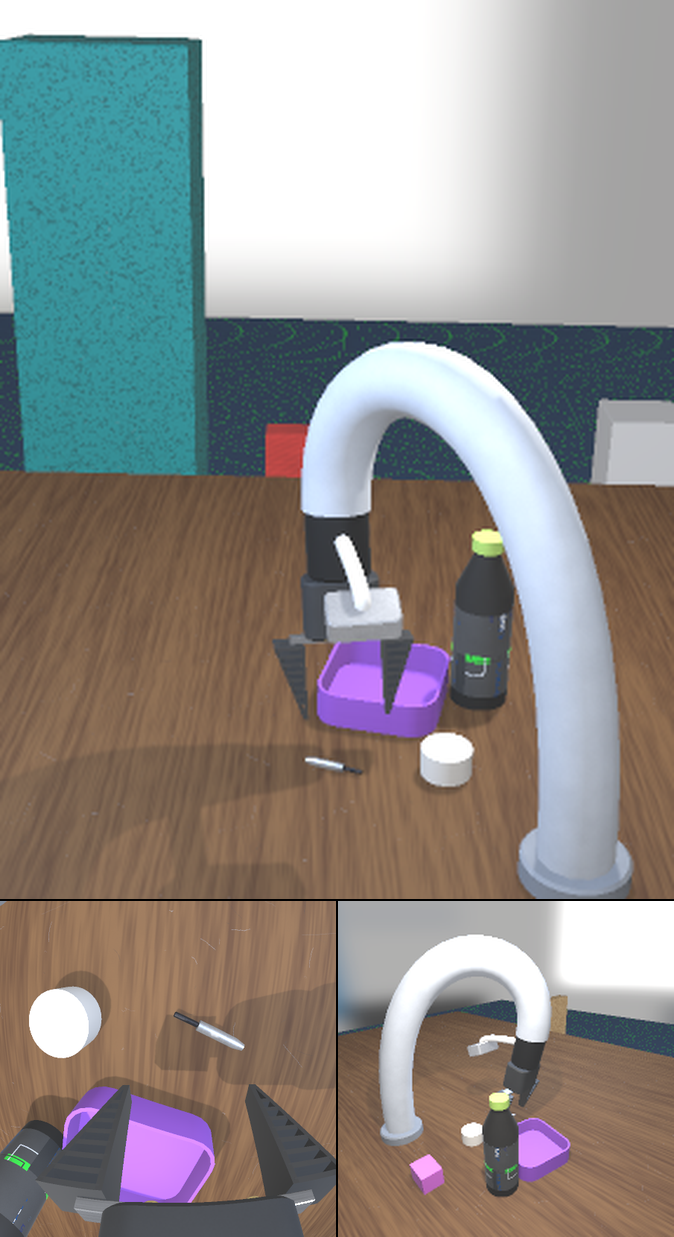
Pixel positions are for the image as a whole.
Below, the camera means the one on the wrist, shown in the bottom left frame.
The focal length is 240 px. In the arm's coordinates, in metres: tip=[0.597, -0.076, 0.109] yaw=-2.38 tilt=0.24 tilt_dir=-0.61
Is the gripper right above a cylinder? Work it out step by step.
Cylinder: pixel (64, 1021)
Where the gripper would land: (189, 1069)
Offset right in the picture ≈ -0.080 m
Offset up in the picture ≈ 0.042 m
Picture right, in the arm's axes = (cos(yaw), sin(yaw)) = (cos(-2.38), sin(-2.38)) = (-0.724, -0.690)
Picture up, in the arm's axes = (-sin(yaw), cos(yaw)) = (0.690, -0.724)
Move = offset right * picture right + offset up * picture up = -0.080 * (-0.724, -0.690) + 0.042 * (0.690, -0.724) = (0.087, 0.025) m
New position = tip + move = (0.597, -0.076) + (0.087, 0.025) = (0.684, -0.051) m
Length of the move = sqrt(0.087^2 + 0.025^2) = 0.091 m
Lined up (within 0.02 m)? 0.091 >= 0.02, so no
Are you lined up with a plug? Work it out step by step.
Plug: pixel (212, 1032)
Where the gripper would land: (189, 1069)
Offset right in the picture ≈ 0.015 m
Offset up in the picture ≈ 0.030 m
Picture right, in the arm's axes = (cos(yaw), sin(yaw)) = (cos(-2.38), sin(-2.38)) = (-0.724, -0.690)
Picture up, in the arm's axes = (-sin(yaw), cos(yaw)) = (0.690, -0.724)
Move = offset right * picture right + offset up * picture up = 0.015 * (-0.724, -0.690) + 0.030 * (0.690, -0.724) = (0.010, -0.032) m
New position = tip + move = (0.597, -0.076) + (0.010, -0.032) = (0.607, -0.108) m
Length of the move = sqrt(0.010^2 + (-0.032)^2) = 0.034 m
Lined up (within 0.02 m)? 0.034 >= 0.02, so no
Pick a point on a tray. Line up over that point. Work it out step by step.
Tray: pixel (153, 1152)
Where the gripper would land: (189, 1069)
Offset right in the picture ≈ -0.029 m
Offset up in the picture ≈ -0.080 m
Picture right, in the arm's axes = (cos(yaw), sin(yaw)) = (cos(-2.38), sin(-2.38)) = (-0.724, -0.690)
Picture up, in the arm's axes = (-sin(yaw), cos(yaw)) = (0.690, -0.724)
Move = offset right * picture right + offset up * picture up = -0.029 * (-0.724, -0.690) + (-0.080) * (0.690, -0.724) = (-0.034, 0.078) m
New position = tip + move = (0.597, -0.076) + (-0.034, 0.078) = (0.563, 0.002) m
Length of the move = sqrt((-0.034)^2 + 0.078^2) = 0.085 m
Lined up before the move (within 0.02 m)? 0.085 >= 0.02, so no
